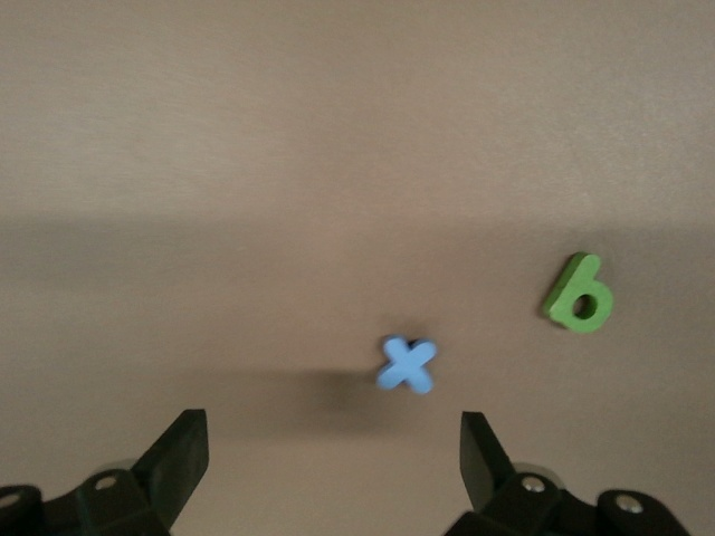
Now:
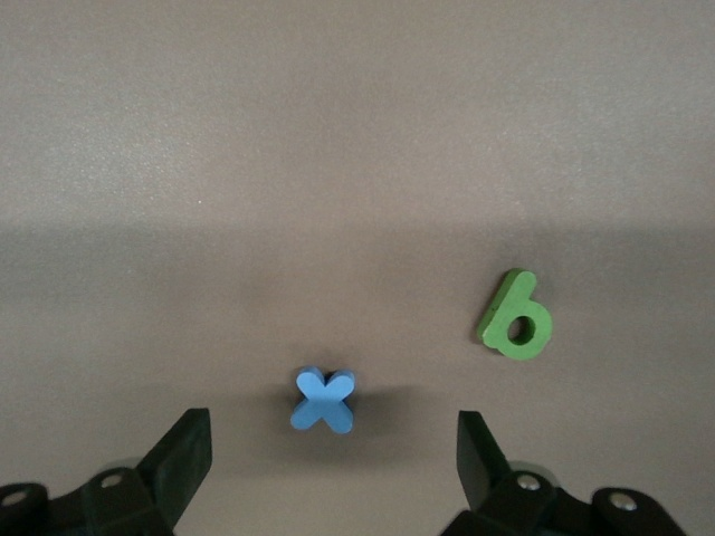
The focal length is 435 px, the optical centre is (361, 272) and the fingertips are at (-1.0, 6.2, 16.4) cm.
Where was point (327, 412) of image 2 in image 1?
[409, 374]
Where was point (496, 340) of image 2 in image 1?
[562, 314]
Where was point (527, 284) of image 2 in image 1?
[592, 266]
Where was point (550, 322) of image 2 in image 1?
[611, 300]
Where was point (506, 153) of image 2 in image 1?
[576, 149]
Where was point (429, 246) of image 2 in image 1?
[503, 230]
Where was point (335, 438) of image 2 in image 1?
[415, 398]
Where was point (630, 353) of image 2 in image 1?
[682, 330]
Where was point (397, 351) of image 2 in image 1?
[472, 322]
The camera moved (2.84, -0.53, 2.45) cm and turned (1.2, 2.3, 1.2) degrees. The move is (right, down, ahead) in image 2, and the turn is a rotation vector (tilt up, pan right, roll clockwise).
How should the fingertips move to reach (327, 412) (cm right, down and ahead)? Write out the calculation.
Match in image 1: (409, 374)
Lens distortion: small
Corrected for the turn = (409, 374) rotated by (-1.2, -2.3, -1.2) degrees = (394, 382)
Shift in x = 394 − 327 = 67 px
Pixels from centre = 394 − 361 = 33 px
Depth = (focal length × move right − pixels from centre × move ahead) ÷ shift = (435 × 2.84 − 33 × 2.45) ÷ 67 = (1235.4 − 80.85) ÷ 67 = 1154.55 ÷ 67 = 17.2 cm
Right of the camera = (x − centre x) × depth ÷ focal length = (327 − 361) × 17.2 ÷ 435 = -1.3 cm
Down from the camera = (y − centre y) × depth ÷ focal length = (412 − 272) × 17.2 ÷ 435 = 5.5 cm
Offset = (right, down, depth) − fingertips = (-1.3, 5.5, 17.2) − (-1.0, 6.2, 16.4) = (-0.3, -0.7, 0.8) cm
Between the fingers? maybe
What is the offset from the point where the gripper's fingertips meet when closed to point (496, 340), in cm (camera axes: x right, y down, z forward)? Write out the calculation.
Match in image 1: (562, 314)
Lens distortion: small
Corrected for the turn = (562, 314) rotated by (-1.2, -2.3, -1.2) degrees = (542, 318)
Shift in x = 542 − 496 = 46 px
Pixels from centre = 542 − 361 = 181 px
Depth = (focal length × move right − pixels from centre × move ahead) ÷ shift = (435 × 2.84 − 181 × 2.45) ÷ 46 = (1235.4 − 443.45) ÷ 46 = 791.95 ÷ 46 = 17.2 cm
Right of the camera = (x − centre x) × depth ÷ focal length = (496 − 361) × 17.2 ÷ 435 = 5.3 cm
Down from the camera = (y − centre y) × depth ÷ focal length = (340 − 272) × 17.2 ÷ 435 = 2.7 cm
Offset = (right, down, depth) − fingertips = (5.3, 2.7, 17.2) − (-1.0, 6.2, 16.4) = (6.3, -3.5, 0.8) cm
Between the fingers? no
